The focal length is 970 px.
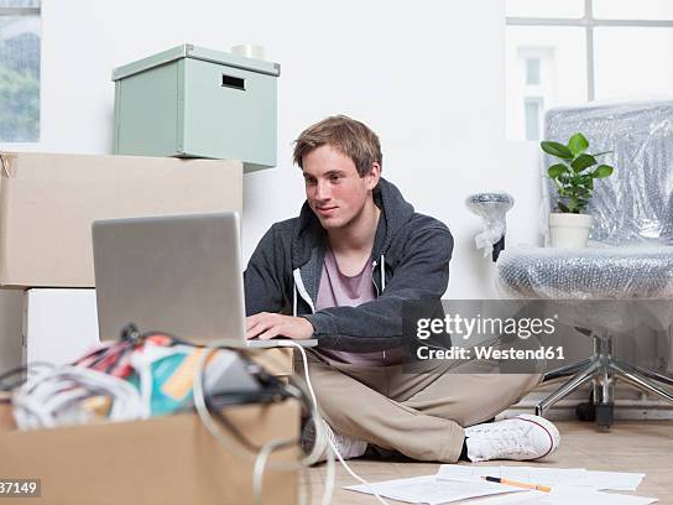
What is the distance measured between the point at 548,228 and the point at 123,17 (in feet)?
4.80

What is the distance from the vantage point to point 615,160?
3.04m

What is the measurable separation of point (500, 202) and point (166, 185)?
1001 millimetres

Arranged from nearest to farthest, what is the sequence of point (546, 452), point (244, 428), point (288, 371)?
point (244, 428), point (288, 371), point (546, 452)

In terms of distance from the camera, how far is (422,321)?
7.02 ft

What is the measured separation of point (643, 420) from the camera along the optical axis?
3081 millimetres

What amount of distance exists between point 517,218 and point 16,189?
1592 millimetres

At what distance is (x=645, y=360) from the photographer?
10.4 feet

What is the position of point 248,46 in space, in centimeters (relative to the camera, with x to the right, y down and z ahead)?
(-25, -58, 273)

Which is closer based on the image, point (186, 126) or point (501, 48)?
point (186, 126)

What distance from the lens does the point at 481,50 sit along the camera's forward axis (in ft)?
10.3

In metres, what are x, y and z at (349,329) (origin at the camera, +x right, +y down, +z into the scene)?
(0.03, 0.15, 1.92)

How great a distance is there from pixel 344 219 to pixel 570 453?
77cm

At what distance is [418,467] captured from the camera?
2.03 m

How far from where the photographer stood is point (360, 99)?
10.2 feet

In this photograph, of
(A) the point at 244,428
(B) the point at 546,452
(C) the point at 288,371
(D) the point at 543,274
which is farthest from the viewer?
(D) the point at 543,274

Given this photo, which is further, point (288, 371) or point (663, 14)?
point (663, 14)

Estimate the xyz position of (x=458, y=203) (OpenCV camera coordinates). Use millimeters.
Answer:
(389, -156, 3110)

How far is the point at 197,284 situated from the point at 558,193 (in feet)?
6.57

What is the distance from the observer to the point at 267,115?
267 centimetres

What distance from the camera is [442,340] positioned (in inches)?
88.8

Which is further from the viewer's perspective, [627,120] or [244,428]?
[627,120]

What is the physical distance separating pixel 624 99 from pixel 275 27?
44.4 inches
